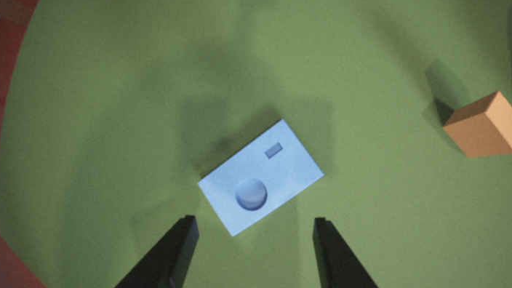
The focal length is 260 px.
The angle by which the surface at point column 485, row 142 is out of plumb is 0 deg.
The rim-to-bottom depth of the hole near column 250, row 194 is 0.3 inches.
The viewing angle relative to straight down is 16 deg.
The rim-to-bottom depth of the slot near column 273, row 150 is 0.2 inches.
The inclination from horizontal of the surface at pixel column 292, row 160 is 0 deg.
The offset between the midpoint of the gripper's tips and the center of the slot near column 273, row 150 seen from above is 1.7 inches.
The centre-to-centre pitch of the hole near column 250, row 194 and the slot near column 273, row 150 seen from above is 1.4 inches.
